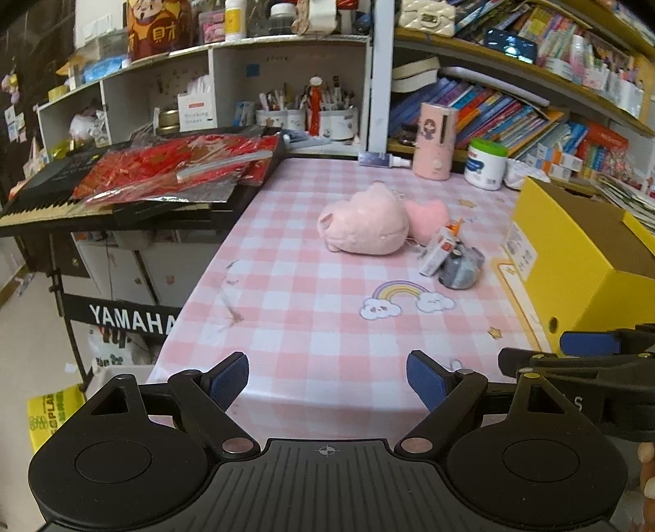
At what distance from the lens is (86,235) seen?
3.179 feet

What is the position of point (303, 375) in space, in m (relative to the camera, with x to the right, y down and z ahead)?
(-0.021, 0.078, 0.247)

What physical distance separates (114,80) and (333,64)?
70.5 centimetres

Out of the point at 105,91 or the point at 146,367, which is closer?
the point at 105,91

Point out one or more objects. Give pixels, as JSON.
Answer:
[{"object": "Yamaha keyboard", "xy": [49, 205]}]

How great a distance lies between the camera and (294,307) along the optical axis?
0.308m

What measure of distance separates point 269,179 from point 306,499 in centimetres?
60.0

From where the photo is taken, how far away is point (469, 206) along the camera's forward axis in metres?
0.523

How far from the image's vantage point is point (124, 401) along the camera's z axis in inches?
3.03

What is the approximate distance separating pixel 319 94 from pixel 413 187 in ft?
0.978

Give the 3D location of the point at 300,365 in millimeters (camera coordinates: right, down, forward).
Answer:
(-24, 71, 255)

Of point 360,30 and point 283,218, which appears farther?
point 360,30

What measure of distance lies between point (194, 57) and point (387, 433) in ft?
3.769

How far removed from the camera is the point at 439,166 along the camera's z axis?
0.592 metres

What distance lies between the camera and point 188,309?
0.983 ft

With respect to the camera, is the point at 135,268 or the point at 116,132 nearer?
the point at 116,132

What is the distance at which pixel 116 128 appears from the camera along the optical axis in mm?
725

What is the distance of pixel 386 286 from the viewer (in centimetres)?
33.7
